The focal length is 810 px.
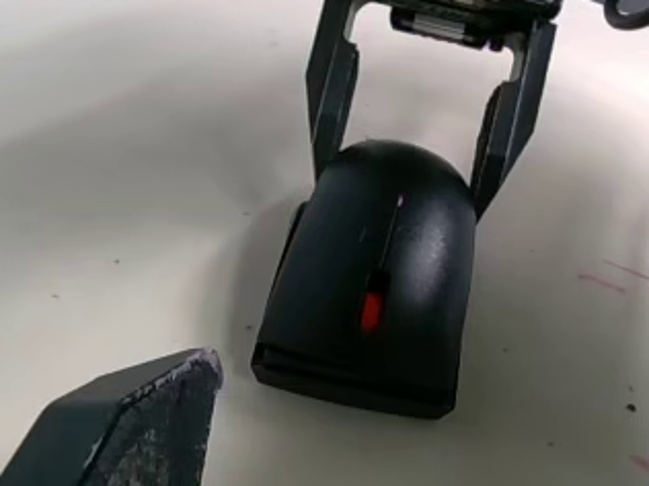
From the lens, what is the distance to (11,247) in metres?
0.263

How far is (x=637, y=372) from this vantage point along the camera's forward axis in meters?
0.277

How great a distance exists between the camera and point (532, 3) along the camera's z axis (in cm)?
26.4

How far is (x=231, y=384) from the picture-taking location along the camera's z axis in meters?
0.230

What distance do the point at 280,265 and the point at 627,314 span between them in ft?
0.461

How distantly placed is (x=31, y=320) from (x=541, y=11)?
18.6 cm

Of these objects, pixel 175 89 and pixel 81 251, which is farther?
pixel 175 89

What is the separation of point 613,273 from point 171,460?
28.0 cm

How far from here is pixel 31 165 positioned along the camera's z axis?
0.307 meters

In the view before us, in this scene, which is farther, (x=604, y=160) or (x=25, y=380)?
(x=604, y=160)

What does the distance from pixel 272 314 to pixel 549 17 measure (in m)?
0.136

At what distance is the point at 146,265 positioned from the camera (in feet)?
0.883

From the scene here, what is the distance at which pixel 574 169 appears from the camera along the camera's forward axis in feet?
1.351

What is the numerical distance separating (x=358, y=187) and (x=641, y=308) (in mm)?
129

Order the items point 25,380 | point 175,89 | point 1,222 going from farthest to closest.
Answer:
1. point 175,89
2. point 1,222
3. point 25,380

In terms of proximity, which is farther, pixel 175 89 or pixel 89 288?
pixel 175 89

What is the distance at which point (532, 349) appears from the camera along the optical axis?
27.4 cm

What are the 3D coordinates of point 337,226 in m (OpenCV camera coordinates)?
(0.005, -0.005, 0.263)

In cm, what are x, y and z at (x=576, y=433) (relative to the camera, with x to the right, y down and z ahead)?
(7.8, 5.9, 24.2)

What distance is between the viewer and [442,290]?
9.82 inches

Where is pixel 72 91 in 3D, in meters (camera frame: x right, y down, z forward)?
(-0.106, -0.065, 0.363)

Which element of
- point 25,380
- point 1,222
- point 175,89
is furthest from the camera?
point 175,89

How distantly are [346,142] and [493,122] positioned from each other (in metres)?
0.107
